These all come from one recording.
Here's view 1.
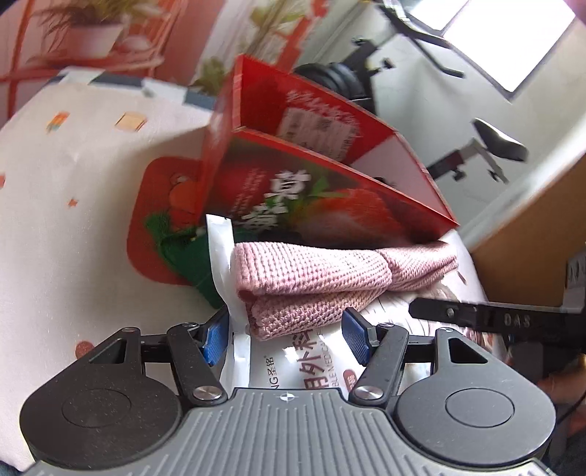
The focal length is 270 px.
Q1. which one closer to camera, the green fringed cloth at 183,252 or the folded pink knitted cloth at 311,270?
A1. the folded pink knitted cloth

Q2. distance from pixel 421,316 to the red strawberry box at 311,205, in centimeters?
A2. roughly 13.6 centimeters

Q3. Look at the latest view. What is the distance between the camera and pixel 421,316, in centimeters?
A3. roughly 19.0 centimeters

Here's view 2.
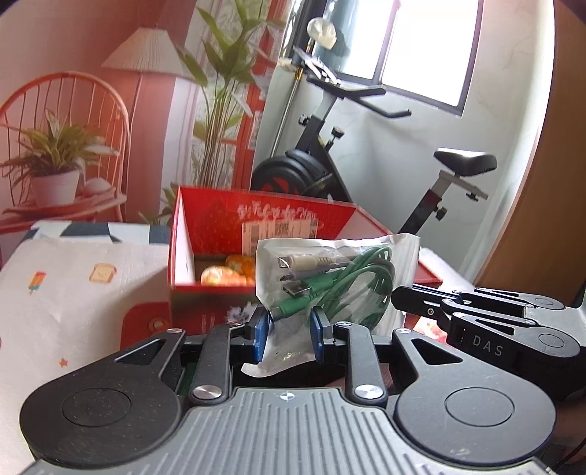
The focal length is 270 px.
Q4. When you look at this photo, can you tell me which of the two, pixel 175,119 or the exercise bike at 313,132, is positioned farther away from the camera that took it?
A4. the exercise bike at 313,132

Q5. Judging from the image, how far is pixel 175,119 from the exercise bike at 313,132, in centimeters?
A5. roughly 62.1 centimeters

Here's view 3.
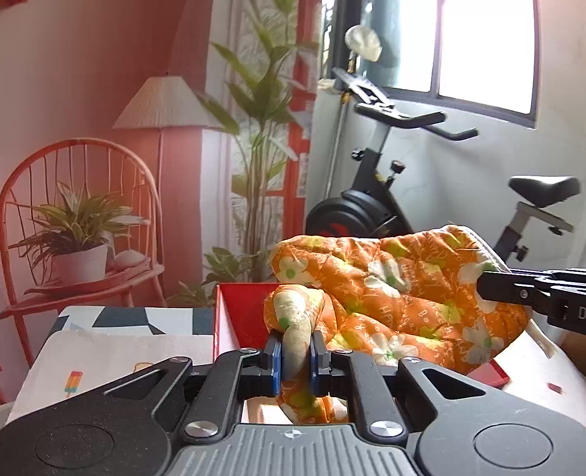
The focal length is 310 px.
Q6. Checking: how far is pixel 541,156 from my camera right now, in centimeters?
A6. roughly 85.3 centimeters

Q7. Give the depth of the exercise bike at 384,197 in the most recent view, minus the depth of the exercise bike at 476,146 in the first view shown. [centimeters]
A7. 36.6 centimeters

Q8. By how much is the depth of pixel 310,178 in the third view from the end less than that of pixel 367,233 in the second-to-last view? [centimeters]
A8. 21.7 centimeters

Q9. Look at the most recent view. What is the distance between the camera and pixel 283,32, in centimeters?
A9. roughly 76.2 centimeters

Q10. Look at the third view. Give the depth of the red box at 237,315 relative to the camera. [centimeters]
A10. roughly 41.8 centimeters

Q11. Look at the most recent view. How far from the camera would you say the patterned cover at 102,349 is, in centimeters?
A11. roughly 41.5 centimeters

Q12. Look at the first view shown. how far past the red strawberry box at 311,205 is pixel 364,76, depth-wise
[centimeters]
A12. roughly 70.2 centimeters

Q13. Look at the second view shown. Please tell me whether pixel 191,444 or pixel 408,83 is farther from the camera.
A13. pixel 408,83

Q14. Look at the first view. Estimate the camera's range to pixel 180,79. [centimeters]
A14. roughly 64.9 centimeters

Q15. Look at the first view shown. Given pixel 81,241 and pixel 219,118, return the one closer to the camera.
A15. pixel 81,241

